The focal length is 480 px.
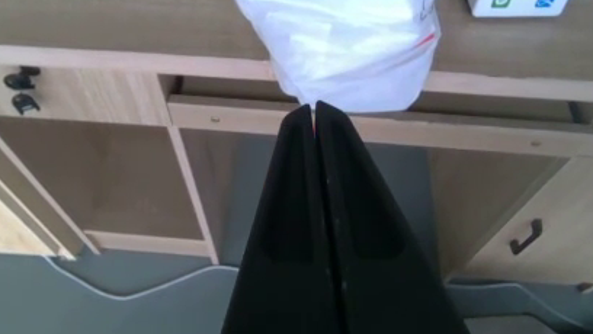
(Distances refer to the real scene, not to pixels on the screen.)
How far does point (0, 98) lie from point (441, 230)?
0.899 meters

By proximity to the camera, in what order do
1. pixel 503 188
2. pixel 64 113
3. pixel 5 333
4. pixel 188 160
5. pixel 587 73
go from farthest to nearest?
pixel 5 333, pixel 503 188, pixel 188 160, pixel 64 113, pixel 587 73

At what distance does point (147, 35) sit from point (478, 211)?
67.3 centimetres

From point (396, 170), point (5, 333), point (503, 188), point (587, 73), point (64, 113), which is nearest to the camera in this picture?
point (587, 73)

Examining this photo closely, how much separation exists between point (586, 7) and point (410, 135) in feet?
0.767

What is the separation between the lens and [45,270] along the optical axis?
1082 millimetres

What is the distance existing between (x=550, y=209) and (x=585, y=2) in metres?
0.324

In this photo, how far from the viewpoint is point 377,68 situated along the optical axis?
1.352 feet

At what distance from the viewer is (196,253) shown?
1.089 metres

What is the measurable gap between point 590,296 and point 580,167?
0.615 m

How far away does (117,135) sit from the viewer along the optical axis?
110.6 centimetres

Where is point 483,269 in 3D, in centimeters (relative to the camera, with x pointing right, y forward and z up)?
(36.4, 98.1, -20.0)

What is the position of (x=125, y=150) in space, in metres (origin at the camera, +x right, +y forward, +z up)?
(-0.398, 1.088, 0.038)

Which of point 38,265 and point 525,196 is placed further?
point 38,265

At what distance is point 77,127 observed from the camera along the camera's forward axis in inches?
35.98

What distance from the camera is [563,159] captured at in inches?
25.04

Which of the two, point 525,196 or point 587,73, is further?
point 525,196

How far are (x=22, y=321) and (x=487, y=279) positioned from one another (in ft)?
3.379

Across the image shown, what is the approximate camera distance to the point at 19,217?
83.6cm

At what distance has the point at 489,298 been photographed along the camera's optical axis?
3.602 feet

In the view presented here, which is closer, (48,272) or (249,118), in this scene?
(249,118)

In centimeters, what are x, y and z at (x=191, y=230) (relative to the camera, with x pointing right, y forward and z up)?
(-22.4, 100.8, -13.3)

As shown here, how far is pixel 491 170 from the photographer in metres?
0.849
